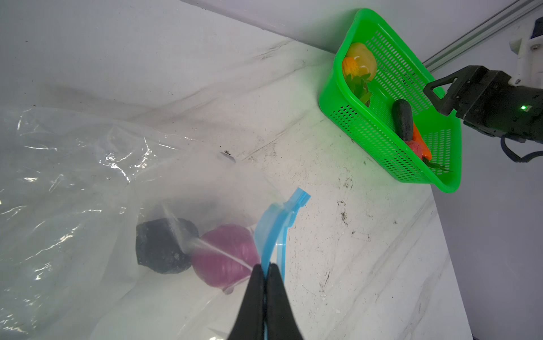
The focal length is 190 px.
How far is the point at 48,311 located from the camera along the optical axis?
192mm

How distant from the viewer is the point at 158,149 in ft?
0.884

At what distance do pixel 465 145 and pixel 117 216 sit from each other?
0.790m

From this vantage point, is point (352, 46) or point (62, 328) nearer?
point (62, 328)

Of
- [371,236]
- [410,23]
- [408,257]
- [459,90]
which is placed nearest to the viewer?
[459,90]

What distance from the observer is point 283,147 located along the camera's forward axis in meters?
0.359

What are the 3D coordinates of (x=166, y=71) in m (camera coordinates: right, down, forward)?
(-0.158, -0.141, 0.301)

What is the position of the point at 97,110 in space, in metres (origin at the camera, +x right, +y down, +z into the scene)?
(-0.223, -0.070, 0.250)

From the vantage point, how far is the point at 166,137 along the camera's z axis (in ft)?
0.911

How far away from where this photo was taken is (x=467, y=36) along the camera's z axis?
50.7cm

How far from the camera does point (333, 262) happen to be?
346mm

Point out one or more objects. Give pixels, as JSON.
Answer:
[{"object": "clear zip-top bag", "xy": [73, 182]}, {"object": "blue zipper", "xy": [273, 224]}]

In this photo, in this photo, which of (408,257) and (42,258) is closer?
(42,258)

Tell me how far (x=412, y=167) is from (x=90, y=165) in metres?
0.541

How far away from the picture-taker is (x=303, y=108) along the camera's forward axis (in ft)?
1.320

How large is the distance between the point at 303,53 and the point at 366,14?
15.3 centimetres

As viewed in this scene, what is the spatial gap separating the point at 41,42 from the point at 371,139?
535 mm

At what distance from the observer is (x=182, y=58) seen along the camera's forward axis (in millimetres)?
317
